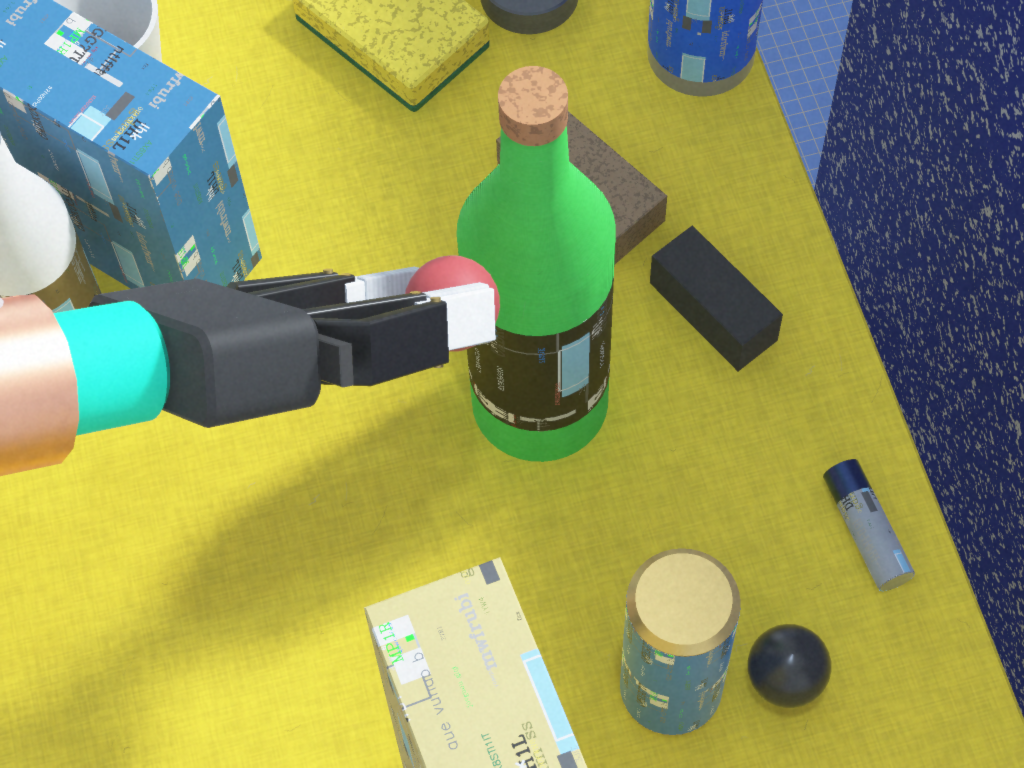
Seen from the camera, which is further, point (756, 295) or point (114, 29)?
point (114, 29)

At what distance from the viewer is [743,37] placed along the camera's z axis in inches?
48.04

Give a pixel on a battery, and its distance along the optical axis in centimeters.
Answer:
(868, 525), 111.7 centimeters

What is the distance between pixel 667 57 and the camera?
1.241m

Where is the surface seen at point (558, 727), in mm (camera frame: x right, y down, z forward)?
(17, 129, 795)

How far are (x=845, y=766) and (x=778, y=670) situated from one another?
6.6 centimetres

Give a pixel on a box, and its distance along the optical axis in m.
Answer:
[715, 298], 1.164 m

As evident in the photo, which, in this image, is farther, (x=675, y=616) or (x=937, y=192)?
(x=937, y=192)

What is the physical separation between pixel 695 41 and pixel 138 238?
33.7 cm

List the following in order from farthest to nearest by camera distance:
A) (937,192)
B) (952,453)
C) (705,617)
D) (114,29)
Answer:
1. (952,453)
2. (937,192)
3. (114,29)
4. (705,617)

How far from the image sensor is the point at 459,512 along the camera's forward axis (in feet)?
3.764

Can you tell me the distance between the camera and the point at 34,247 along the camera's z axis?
105.6 centimetres

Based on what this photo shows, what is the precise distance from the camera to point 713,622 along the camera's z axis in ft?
3.200

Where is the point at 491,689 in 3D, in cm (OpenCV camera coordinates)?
(-0.8, 11.6, 80.2)

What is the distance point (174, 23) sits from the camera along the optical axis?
50.92 inches

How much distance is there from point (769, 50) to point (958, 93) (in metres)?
0.696

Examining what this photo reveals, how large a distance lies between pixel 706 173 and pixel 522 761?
0.532 m

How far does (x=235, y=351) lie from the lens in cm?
82.0

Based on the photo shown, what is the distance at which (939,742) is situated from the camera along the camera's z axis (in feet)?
3.561
